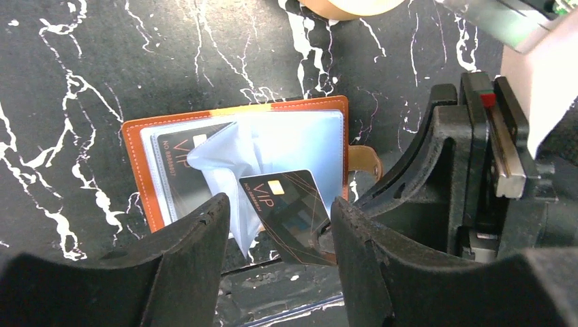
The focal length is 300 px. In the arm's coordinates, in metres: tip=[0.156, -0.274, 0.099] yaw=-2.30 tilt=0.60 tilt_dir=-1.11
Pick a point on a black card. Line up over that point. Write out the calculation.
Black card: pixel (281, 193)
Going straight down, the gripper lands at: (262, 171)
Offset right in the picture: about 0.011 m
Offset up in the picture: about -0.014 m
Picture right, in the arm's axes = (cos(yaw), sin(yaw)) = (cos(-2.30), sin(-2.30)) = (-0.666, -0.746)
Picture up, in the arm's axes = (-sin(yaw), cos(yaw)) = (0.746, -0.666)
Move = offset right * picture right + offset up * picture up = 0.011 * (-0.666, -0.746) + (-0.014) * (0.746, -0.666) = (-0.018, 0.001) m
Goal = tip + move = (0.156, -0.274) + (-0.018, 0.001) = (0.138, -0.273) m
Length of the move = sqrt((-0.018)^2 + 0.001^2) = 0.018 m
Lined up before the move (within 0.02 m)? 0.018 < 0.02, so yes
